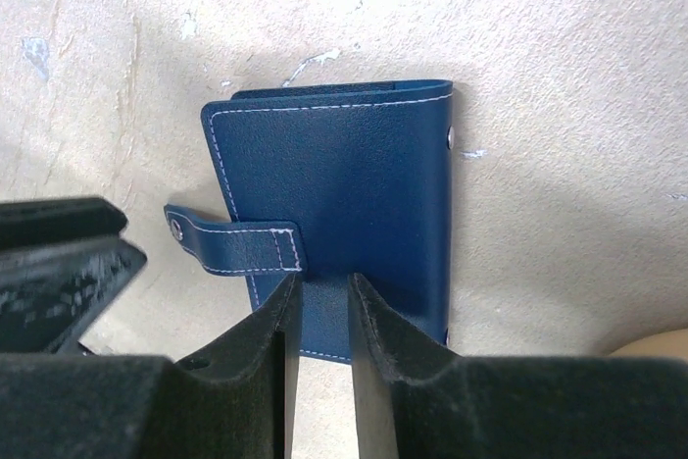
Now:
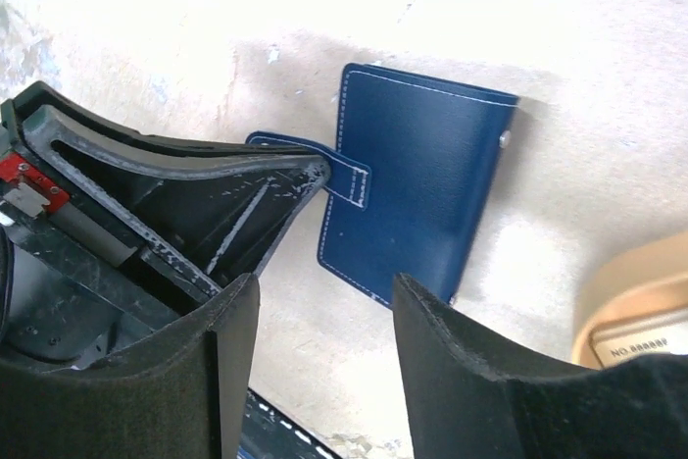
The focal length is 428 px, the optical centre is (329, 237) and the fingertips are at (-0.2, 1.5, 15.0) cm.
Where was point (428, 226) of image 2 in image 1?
[392, 274]
